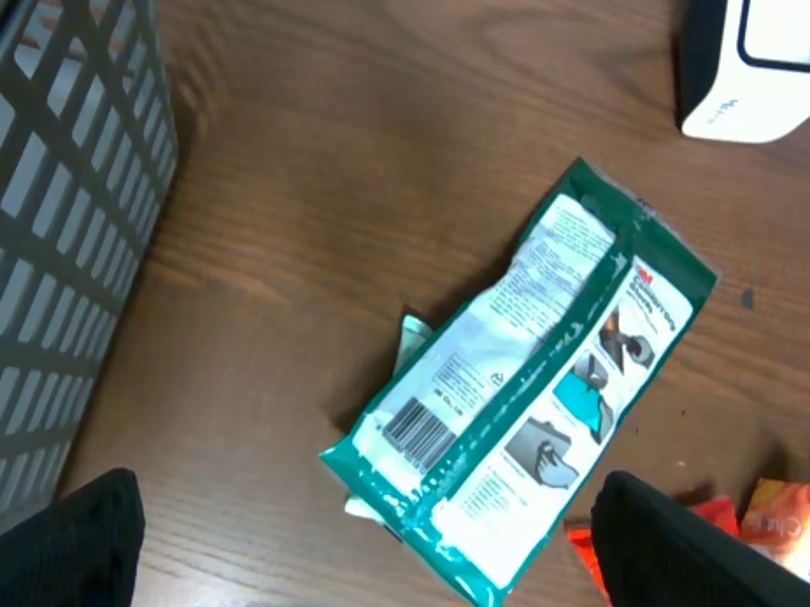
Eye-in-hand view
Q1. Given the gripper's current pointing direction, how far ahead of the fingertips is the orange packet at <798, 516>?
A1. 19 centimeters

Q2. Would moving the gripper 30 centimeters in its pointing direction leave it still before the barcode at <416, 432>? Write 1 for yes and 0 for no.
A2. 0

Q3. Sideways move to line up with the barcode at <416, 432>, please.
A3. 3 centimeters to the right

Q4. Does the orange packet at <798, 516> appear on the right-hand side relative to the gripper? Write 1 for yes and 0 for no.
A4. 1

